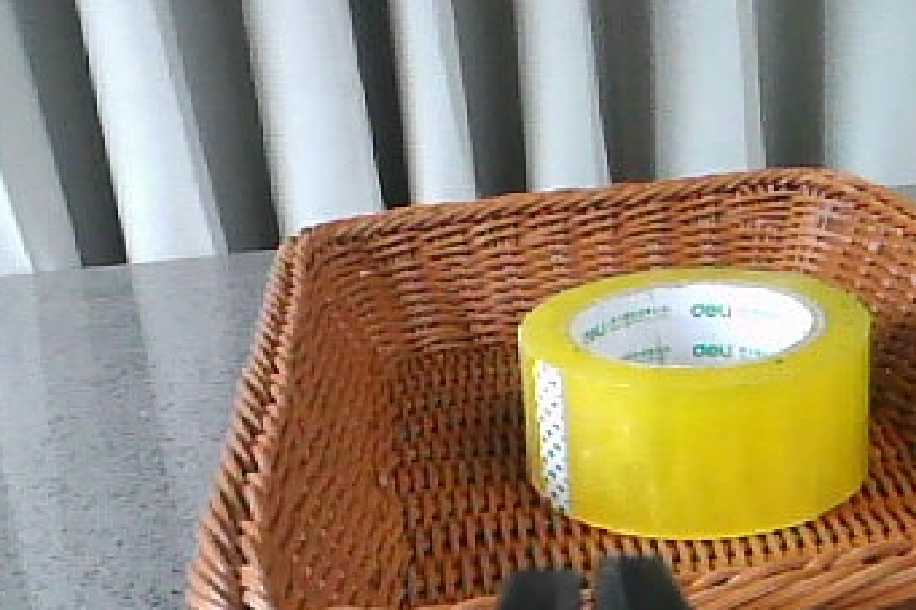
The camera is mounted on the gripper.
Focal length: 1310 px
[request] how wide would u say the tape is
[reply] about 10.1 centimetres
